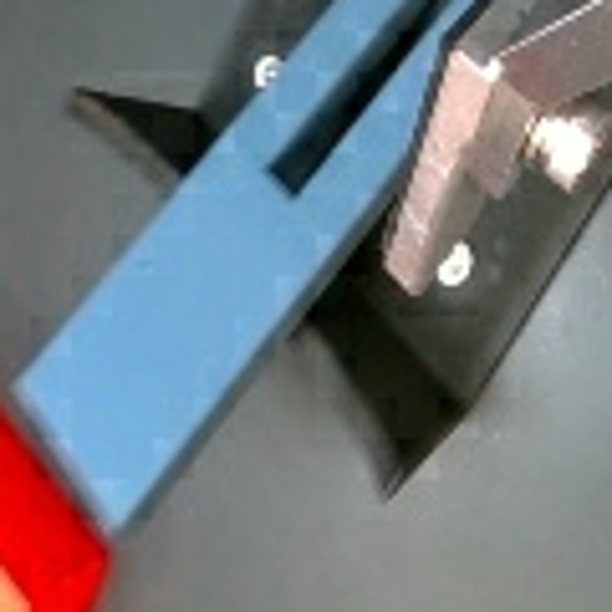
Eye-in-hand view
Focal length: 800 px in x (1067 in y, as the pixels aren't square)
estimated depth of the spot at x=242, y=283:
0.20 m
the spot at x=181, y=99 distance from the spot at x=58, y=415:
0.13 m
the spot at x=191, y=502 z-depth:
0.30 m
